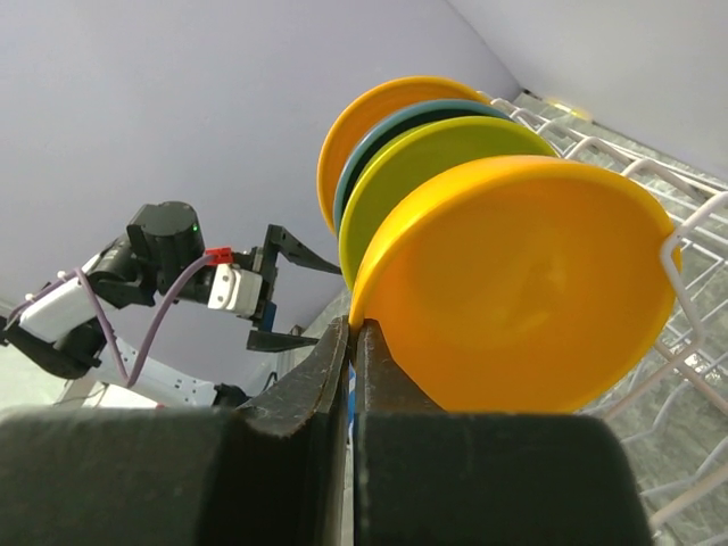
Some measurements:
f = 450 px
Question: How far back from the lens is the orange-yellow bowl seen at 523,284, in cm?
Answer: 18.0

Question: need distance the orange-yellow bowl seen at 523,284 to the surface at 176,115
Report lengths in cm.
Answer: 81.7

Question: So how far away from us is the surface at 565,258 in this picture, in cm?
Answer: 17.0

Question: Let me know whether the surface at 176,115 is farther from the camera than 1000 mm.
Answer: Nope

